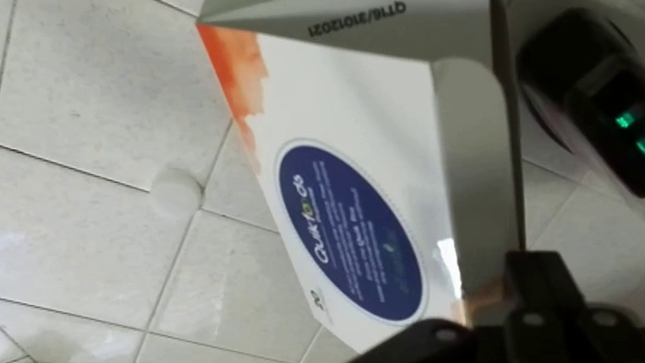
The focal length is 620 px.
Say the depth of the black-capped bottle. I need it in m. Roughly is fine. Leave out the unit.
0.27

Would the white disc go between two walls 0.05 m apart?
yes

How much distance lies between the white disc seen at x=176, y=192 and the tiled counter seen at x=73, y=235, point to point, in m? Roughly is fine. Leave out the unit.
0.07

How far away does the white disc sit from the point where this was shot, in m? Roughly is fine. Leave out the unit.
0.36

